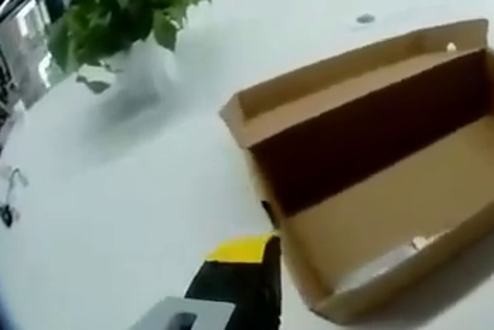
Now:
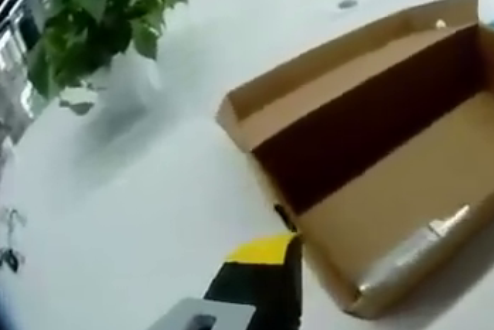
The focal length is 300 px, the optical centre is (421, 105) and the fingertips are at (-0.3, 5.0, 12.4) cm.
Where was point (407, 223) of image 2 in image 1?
[394, 235]
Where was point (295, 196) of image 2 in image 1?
[286, 196]
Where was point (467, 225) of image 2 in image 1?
[448, 245]
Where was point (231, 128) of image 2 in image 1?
[235, 125]
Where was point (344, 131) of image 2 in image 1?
[343, 139]
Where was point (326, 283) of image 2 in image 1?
[298, 281]
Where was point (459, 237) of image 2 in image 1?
[438, 255]
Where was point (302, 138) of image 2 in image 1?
[302, 141]
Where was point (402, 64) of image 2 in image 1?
[406, 81]
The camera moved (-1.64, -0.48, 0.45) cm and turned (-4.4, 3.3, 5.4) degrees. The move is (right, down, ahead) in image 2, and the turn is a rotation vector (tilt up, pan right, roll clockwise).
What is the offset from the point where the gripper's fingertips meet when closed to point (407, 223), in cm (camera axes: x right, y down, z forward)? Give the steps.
Match in image 1: (394, 235)
Lens distortion: small
With the camera's turn undone = (394, 235) rotated by (4.4, -3.3, -5.4) degrees = (389, 212)
Shift in x = 389 - 407 = -18 px
Pixels from centre = 389 - 421 = -32 px
Depth = (focal length · move right - pixels from centre · move ahead) / shift = (300 · (-1.64) - (-32) · 0.45) / (-18) = (-492 - (-14.4)) / (-18) = -477.6 / (-18) = 26.5 cm
Right of the camera ≈ -1.3 cm
Down from the camera ≈ 11.1 cm
Offset = (right, down, depth) - fingertips = (-1.3, 11.1, 26.5) - (-0.3, 5.0, 12.4) = (-1.0, 6.1, 14.1) cm
Would closing now pinch that exact spot? no
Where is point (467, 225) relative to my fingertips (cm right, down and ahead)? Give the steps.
Match in image 1: (448, 245)
Lens distortion: noticeable, but triangulation still works here
With the camera's turn undone = (448, 245) rotated by (4.4, -3.3, -5.4) degrees = (442, 215)
Shift in x = 442 - 467 = -25 px
Pixels from centre = 442 - 421 = 21 px
Depth = (focal length · move right - pixels from centre · move ahead) / shift = (300 · (-1.64) - 21 · 0.45) / (-25) = (-492 - 9.45) / (-25) = -501.45 / (-25) = 20.1 cm
Right of the camera ≈ 3.3 cm
Down from the camera ≈ 8.6 cm
Offset = (right, down, depth) - fingertips = (3.3, 8.6, 20.1) - (-0.3, 5.0, 12.4) = (3.6, 3.6, 7.7) cm
Would closing now pinch that exact spot? no
